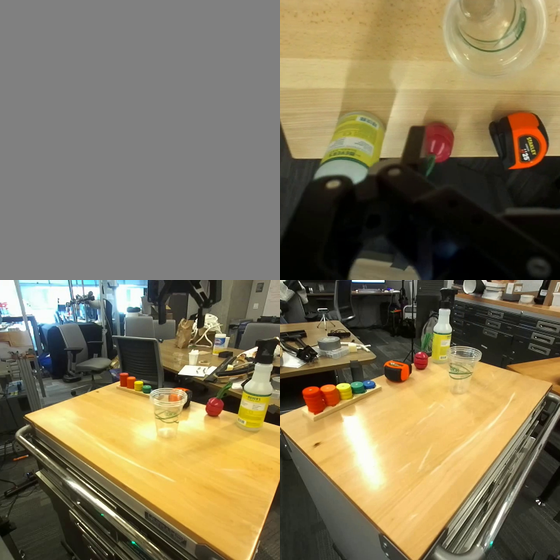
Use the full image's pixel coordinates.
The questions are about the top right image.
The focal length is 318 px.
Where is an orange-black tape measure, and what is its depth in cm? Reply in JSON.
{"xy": [525, 141], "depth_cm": 44.9}
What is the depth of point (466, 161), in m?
1.611
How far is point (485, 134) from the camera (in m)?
0.501
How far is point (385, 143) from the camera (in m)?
0.494
